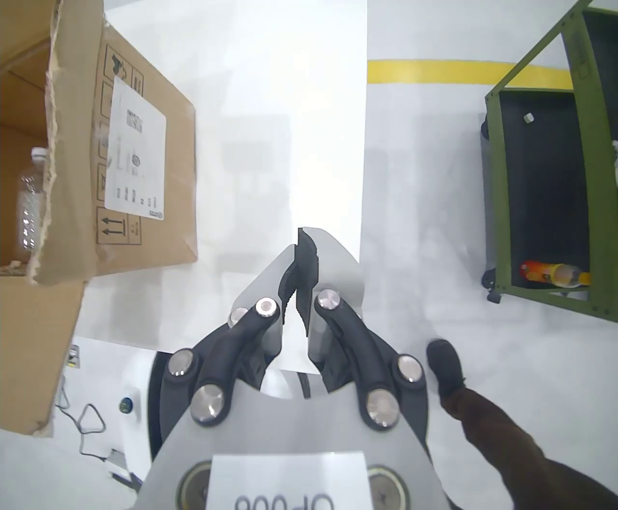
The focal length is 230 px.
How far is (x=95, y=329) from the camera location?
377mm

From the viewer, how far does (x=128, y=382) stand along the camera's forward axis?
68.7 centimetres

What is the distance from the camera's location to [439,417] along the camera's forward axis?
2.718 feet

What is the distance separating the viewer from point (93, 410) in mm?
1100

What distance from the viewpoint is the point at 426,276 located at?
85.6 cm

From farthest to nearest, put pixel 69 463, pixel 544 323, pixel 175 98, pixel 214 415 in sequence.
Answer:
pixel 69 463 > pixel 544 323 > pixel 175 98 > pixel 214 415

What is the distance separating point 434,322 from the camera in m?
0.85

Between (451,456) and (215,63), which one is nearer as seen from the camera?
(215,63)

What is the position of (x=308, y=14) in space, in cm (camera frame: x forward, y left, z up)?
(31.0, -1.2, 33.4)

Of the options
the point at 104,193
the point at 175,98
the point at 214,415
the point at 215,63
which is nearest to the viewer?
the point at 214,415

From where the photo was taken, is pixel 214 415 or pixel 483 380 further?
pixel 483 380

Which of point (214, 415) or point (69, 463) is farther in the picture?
point (69, 463)

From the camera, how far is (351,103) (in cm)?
30.3

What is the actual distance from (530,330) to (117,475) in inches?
78.03

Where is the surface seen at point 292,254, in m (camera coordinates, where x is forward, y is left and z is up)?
(0.121, 0.004, -0.004)

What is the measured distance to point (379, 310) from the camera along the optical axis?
2.879ft

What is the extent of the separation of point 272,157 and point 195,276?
20.8 cm

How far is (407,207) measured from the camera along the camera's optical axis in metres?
0.86

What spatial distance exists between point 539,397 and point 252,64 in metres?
1.39

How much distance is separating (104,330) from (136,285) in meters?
0.10

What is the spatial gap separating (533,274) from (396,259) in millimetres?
414

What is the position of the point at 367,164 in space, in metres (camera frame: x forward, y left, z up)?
(0.875, -0.257, 0.315)

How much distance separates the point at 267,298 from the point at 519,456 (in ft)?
2.36
